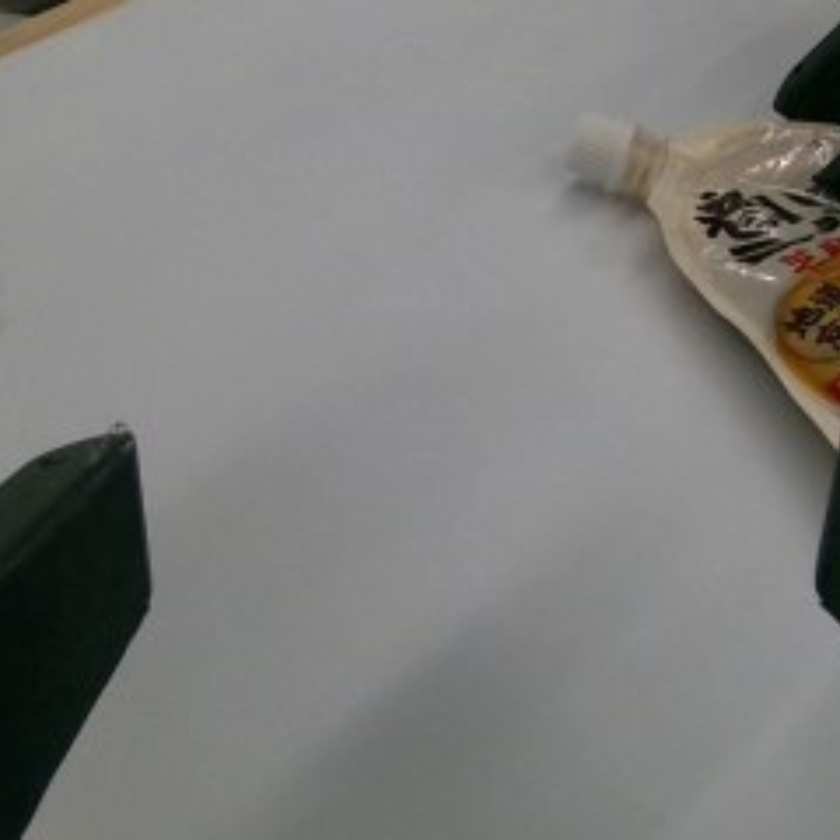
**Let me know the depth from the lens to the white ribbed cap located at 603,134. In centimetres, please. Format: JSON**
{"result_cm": 21.8}

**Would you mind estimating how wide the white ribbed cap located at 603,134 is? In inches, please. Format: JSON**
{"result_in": 0.7}

